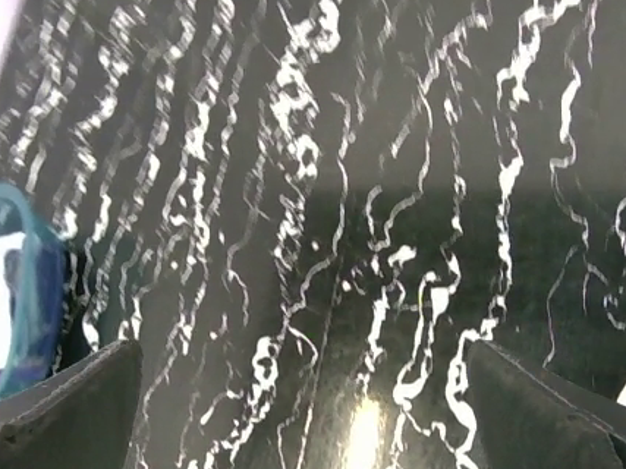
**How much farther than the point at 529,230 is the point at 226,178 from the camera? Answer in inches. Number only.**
5.8

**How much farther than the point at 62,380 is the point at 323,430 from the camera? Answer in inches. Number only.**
13.3

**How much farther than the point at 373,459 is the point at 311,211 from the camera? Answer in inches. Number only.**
3.7

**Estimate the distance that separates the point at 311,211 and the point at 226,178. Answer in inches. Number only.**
4.3

